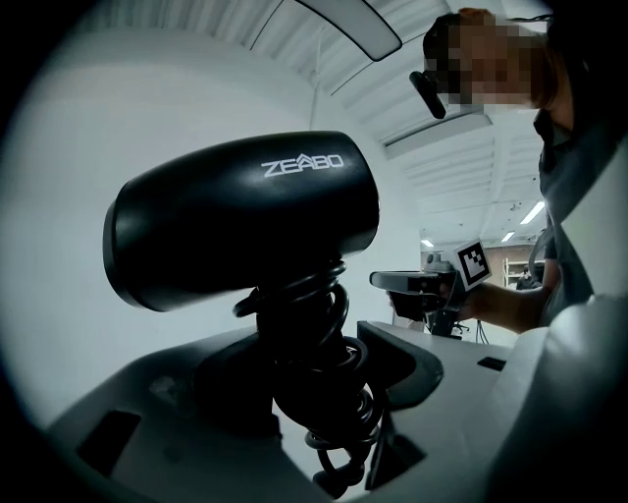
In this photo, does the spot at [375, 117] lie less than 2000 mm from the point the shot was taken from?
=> Yes.
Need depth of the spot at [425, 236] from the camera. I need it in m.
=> Close to 3.975 m.
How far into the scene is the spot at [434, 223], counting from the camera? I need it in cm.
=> Its depth is about 305.2 cm.
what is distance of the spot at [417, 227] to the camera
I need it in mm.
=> Around 1868 mm.
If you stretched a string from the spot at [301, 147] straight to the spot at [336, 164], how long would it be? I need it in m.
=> About 0.021 m apart.
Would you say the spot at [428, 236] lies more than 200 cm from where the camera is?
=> Yes.
